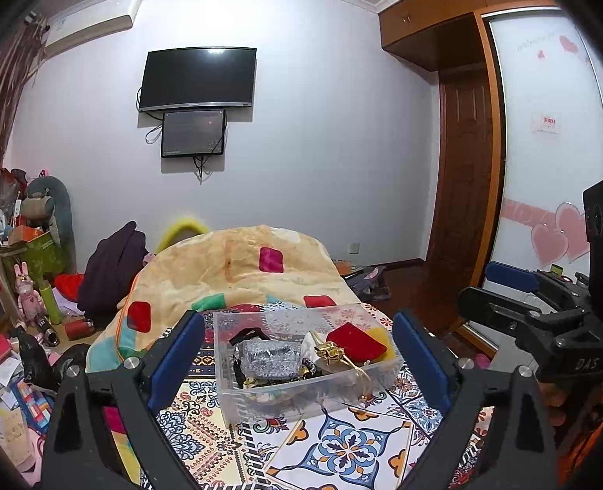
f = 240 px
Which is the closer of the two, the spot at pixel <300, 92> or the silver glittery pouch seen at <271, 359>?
the silver glittery pouch seen at <271, 359>
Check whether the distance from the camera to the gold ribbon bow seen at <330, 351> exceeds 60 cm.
nope
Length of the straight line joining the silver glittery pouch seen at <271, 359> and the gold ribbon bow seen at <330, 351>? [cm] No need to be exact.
about 7 cm
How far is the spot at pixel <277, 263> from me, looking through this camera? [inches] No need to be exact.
about 32 in
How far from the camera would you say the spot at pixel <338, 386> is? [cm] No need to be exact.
about 26 cm
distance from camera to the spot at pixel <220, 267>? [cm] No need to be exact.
about 74 cm
